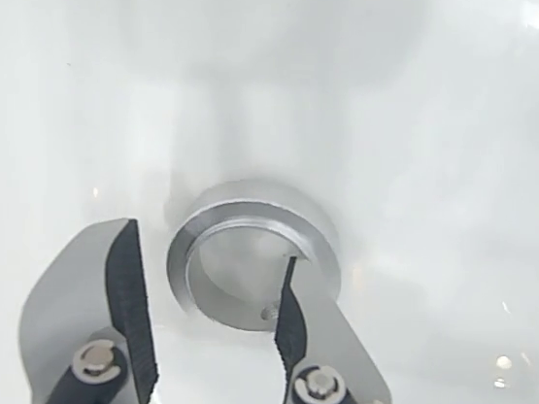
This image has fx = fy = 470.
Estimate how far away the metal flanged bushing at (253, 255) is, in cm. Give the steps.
Real size ≈ 4.9 cm
Edge pixels: (167, 255), (338, 255)
Size in pixels = 338 - 167 = 171 px
Depth = focal length · real size / size in pixels = 470 · 4.9 / 171 = 13.5 cm
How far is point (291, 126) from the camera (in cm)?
12.0
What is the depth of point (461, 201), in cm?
12.1
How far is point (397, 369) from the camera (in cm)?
15.7
